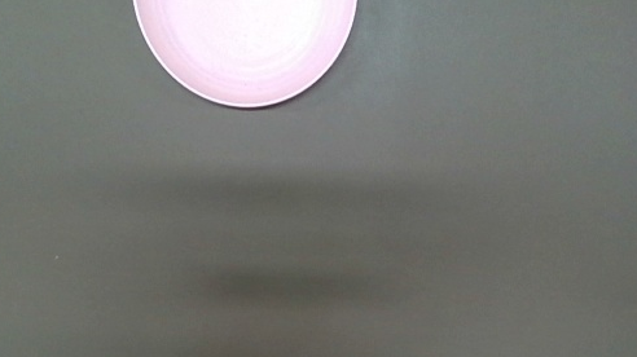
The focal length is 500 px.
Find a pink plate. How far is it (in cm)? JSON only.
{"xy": [246, 13], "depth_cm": 45.9}
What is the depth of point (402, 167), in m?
0.502
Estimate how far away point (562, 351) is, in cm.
55.7
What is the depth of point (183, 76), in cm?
46.2
